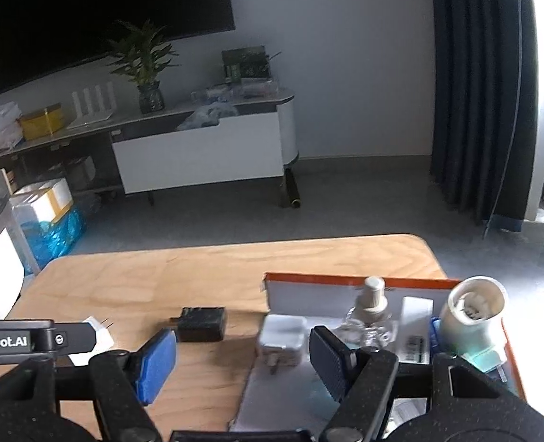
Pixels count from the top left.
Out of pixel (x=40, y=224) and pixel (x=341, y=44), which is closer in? pixel (x=40, y=224)
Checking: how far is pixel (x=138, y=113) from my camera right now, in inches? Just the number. 54.3
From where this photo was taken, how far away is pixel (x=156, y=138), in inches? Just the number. 45.8
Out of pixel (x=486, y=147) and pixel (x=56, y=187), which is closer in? pixel (x=486, y=147)
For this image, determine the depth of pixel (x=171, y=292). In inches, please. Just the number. 16.1
